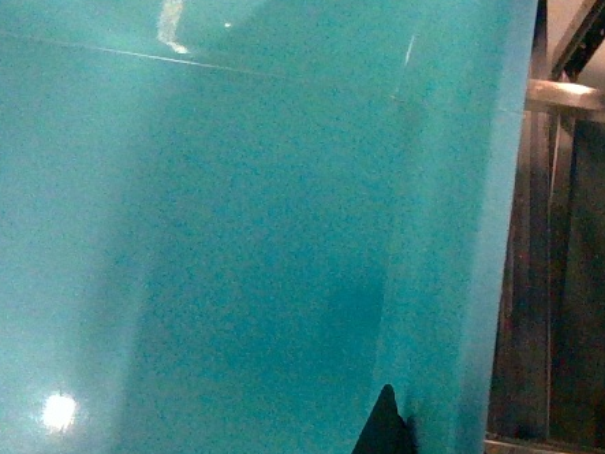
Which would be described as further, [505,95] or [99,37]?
[99,37]

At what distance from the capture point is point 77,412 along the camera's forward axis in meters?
0.17

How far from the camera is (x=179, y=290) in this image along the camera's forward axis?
177 mm

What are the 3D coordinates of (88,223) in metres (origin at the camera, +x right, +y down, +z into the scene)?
(-0.069, -0.001, 0.187)

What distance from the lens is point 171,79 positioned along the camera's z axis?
198mm

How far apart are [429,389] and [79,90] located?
0.553ft

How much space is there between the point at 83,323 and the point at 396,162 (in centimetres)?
11.1

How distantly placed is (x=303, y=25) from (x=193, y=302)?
91mm

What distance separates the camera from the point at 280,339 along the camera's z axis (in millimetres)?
169

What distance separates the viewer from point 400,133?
182 mm

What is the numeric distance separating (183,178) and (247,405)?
0.08 metres

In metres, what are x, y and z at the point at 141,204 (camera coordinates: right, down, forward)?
(-0.052, -0.007, 0.187)

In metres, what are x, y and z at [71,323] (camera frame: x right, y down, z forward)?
(-0.071, 0.030, 0.177)

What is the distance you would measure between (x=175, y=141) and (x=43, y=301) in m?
0.07

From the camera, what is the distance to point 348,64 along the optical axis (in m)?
0.18

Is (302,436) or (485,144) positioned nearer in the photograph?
(485,144)

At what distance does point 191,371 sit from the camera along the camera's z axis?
169mm

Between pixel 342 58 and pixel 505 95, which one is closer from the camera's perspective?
pixel 505 95

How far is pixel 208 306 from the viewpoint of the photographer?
17.4 centimetres

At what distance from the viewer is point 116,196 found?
0.618 ft

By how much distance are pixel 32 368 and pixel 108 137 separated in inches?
3.07
